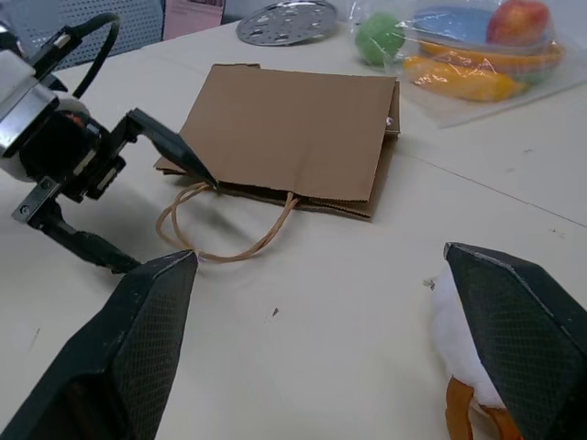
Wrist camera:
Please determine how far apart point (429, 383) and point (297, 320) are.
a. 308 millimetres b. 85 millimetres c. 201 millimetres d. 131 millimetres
b
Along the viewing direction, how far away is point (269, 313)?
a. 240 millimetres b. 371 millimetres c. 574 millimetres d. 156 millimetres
a
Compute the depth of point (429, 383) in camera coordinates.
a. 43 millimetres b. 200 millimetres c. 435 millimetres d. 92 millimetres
b
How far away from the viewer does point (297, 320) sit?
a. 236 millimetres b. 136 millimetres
a
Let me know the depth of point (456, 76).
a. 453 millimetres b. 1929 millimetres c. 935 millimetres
a
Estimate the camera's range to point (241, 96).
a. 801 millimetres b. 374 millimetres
b
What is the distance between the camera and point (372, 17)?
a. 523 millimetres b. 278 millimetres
a
